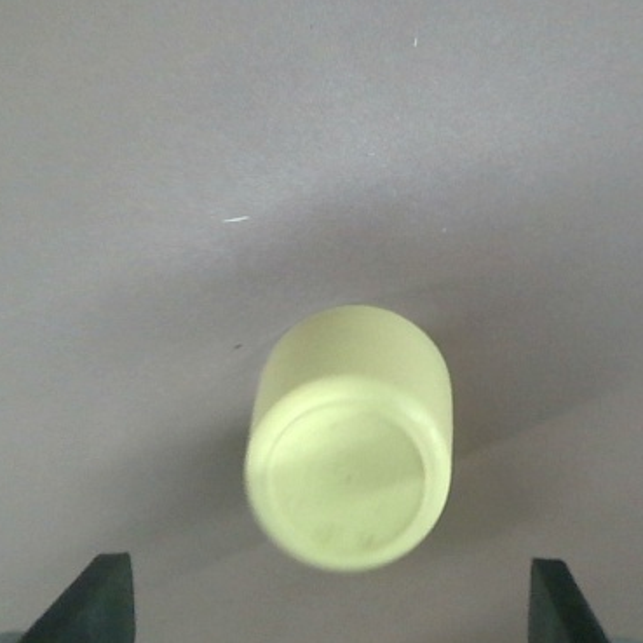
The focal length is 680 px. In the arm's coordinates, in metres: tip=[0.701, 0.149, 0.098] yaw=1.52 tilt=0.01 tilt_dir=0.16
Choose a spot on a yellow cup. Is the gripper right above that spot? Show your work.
Yellow cup: at (349, 452)
Going straight down, the gripper lands at: (342, 537)
Offset right in the picture ≈ 0.003 m
Offset up in the picture ≈ 0.025 m
Picture right, in the arm's axes = (cos(yaw), sin(yaw)) = (cos(1.52), sin(1.52)) = (0.051, 0.999)
Picture up, in the arm's axes = (-sin(yaw), cos(yaw)) = (-0.999, 0.051)
Move = offset right · picture right + offset up · picture up = 0.003 · (0.051, 0.999) + 0.025 · (-0.999, 0.051) = (-0.025, 0.004) m
New position = tip + move = (0.701, 0.149) + (-0.025, 0.004) = (0.676, 0.153) m
Distance to move = √((-0.025)² + 0.004²) = 0.025 m
Lined up (within 0.02 m)? 0.025 ≥ 0.02, so no
